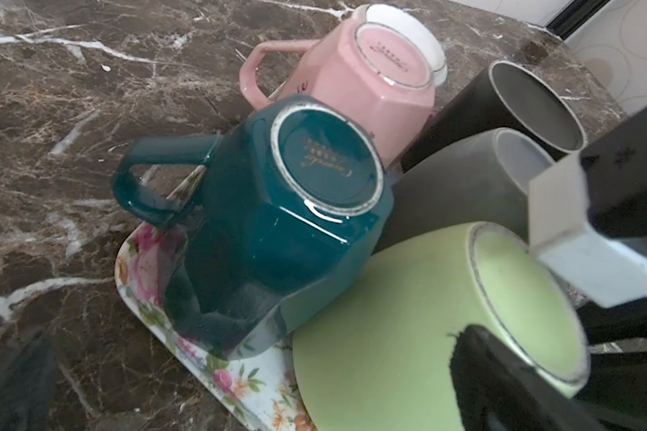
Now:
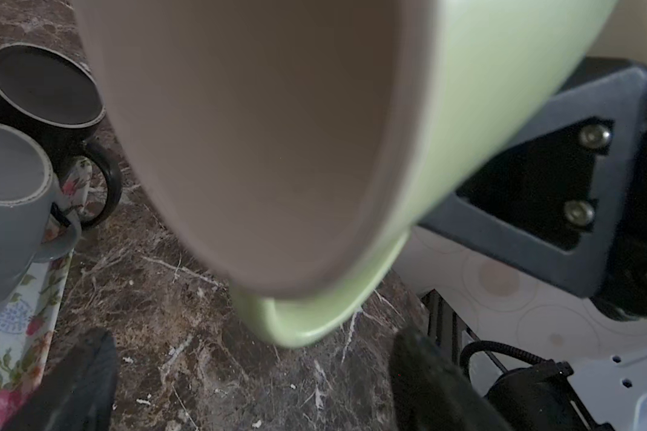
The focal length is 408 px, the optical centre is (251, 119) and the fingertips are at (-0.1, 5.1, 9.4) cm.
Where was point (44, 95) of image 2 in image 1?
[535, 115]
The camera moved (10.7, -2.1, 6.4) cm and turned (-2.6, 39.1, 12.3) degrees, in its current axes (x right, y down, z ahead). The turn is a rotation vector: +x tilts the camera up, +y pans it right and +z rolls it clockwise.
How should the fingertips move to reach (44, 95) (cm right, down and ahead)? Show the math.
Same point in image 1: (535, 115)
Lens distortion: small
With the camera's turn undone = (535, 115) rotated by (2.6, -39.1, -12.3) degrees = (215, 76)
Disparity in x = 215 - 44 = 171 px
Pixels from centre = 215 - 251 = -36 px
Depth = (focal length · move right - pixels from centre · move ahead) / disparity = (408 · 10.7 - (-36) · 6.4) / 171 = (4365.6 - (-230.4)) / 171 = 4596 / 171 = 26.9 cm
Right of the camera ≈ -13.7 cm
Down from the camera ≈ -1.4 cm
From the fingertips = (right, down, depth) - fingertips = (-13.7, -1.4, 26.9) - (-0.1, 5.1, 9.4) = (-13.6, -6.5, 17.5) cm
If I closed now, would that point be between the fingertips? no
